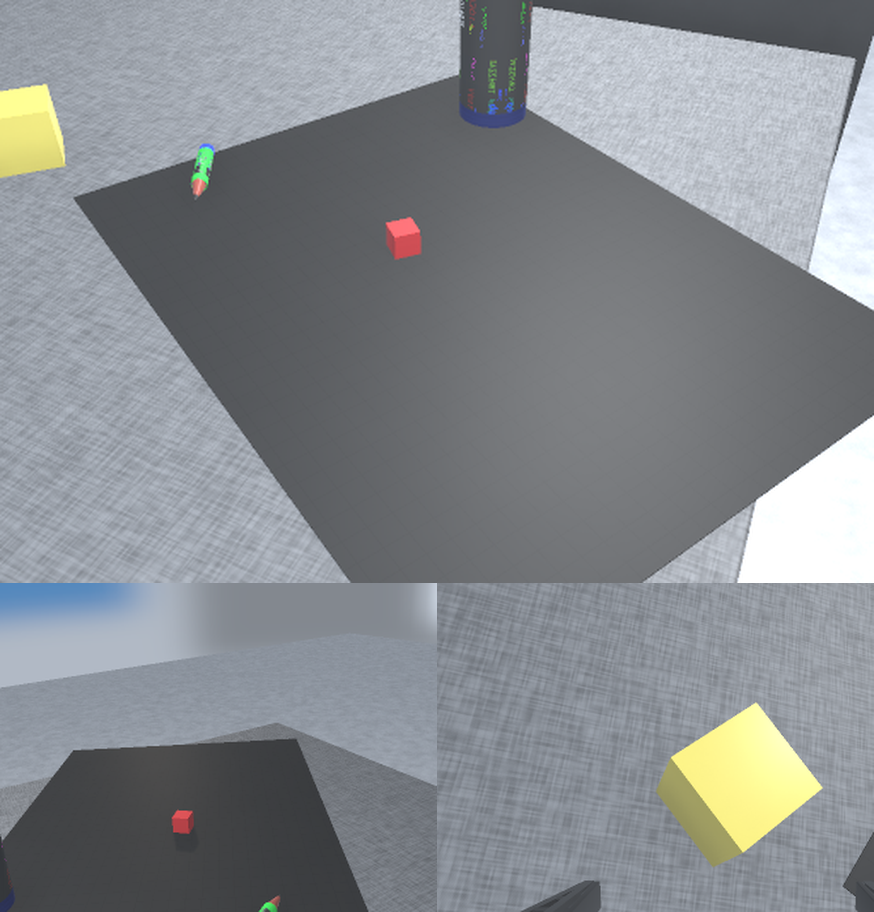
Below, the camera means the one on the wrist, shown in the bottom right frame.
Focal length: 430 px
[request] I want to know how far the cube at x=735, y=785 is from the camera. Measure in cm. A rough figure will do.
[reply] About 21 cm.
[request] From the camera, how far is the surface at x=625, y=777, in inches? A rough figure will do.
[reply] About 10 in.
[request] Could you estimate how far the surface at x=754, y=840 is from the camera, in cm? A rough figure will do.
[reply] About 20 cm.
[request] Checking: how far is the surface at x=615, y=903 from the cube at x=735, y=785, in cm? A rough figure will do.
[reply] About 9 cm.
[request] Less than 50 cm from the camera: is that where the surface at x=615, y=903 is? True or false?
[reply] True.
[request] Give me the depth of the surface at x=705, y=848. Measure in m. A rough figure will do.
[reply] About 0.24 m.
